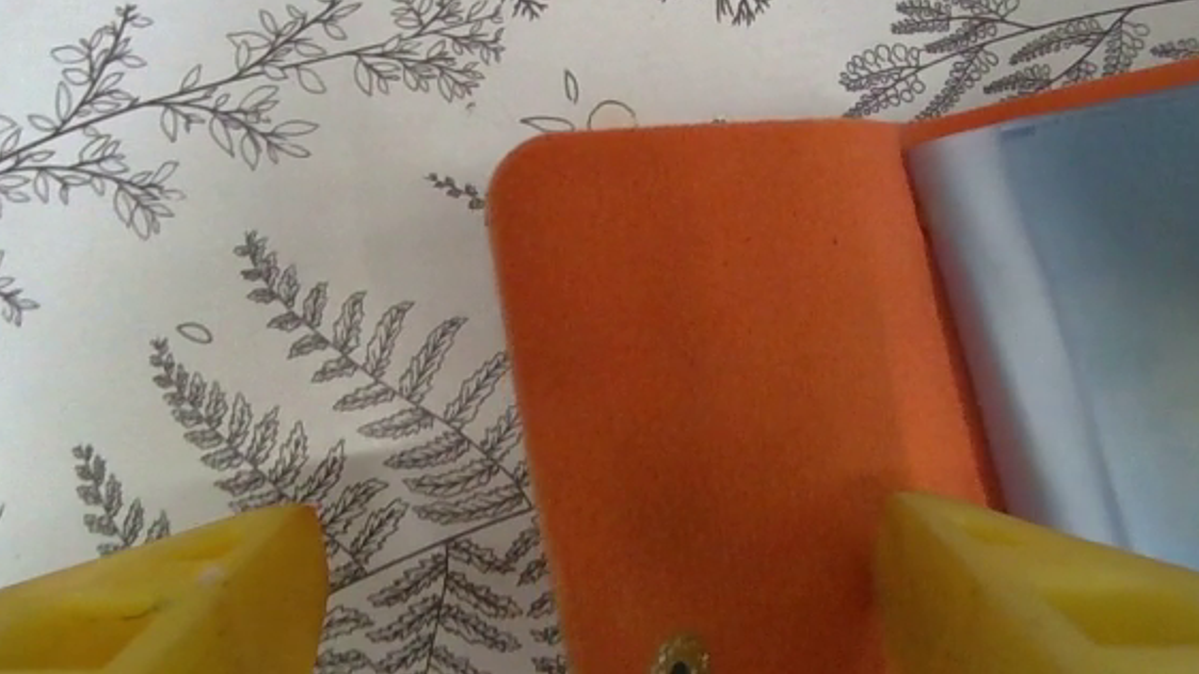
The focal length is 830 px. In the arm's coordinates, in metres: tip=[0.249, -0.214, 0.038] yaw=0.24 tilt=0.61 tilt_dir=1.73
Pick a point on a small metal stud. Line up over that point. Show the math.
Small metal stud: at (681, 672)
Going straight down, the gripper lands at: (594, 530)
Error right in the picture ≈ 0.009 m
Error up in the picture ≈ -0.017 m
Picture right, in the arm's axes = (cos(yaw), sin(yaw)) = (cos(0.24), sin(0.24)) = (0.971, 0.238)
Picture up, in the arm's axes = (-sin(yaw), cos(yaw)) = (-0.238, 0.971)
Move = error right × picture right + error up × picture up = 0.009 × (0.971, 0.238) + (-0.017) × (-0.238, 0.971) = (0.013, -0.014) m
New position = tip + move = (0.249, -0.214) + (0.013, -0.014) = (0.262, -0.228) m
Length of the move = √(0.013² + (-0.014)²) = 0.019 m
Already lined up (within 0.02 m)? 0.019 < 0.02, so yes
